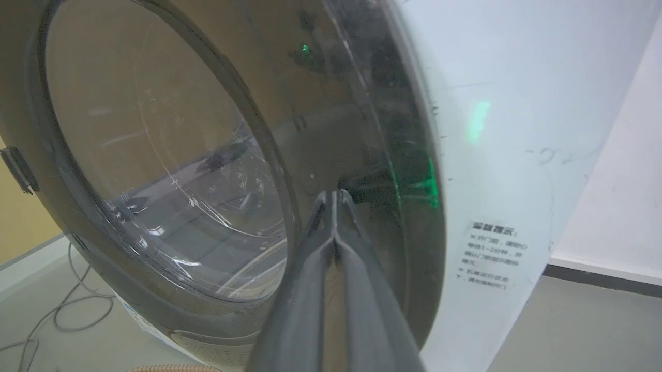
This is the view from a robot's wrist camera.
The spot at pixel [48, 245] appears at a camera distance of 80.8 cm.
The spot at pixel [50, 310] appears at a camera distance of 63.9 cm.
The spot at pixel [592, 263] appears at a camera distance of 63.5 cm.
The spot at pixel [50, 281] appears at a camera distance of 72.8 cm.
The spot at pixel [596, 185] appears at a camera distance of 55.2 cm.
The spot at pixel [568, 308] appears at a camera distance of 61.5 cm.
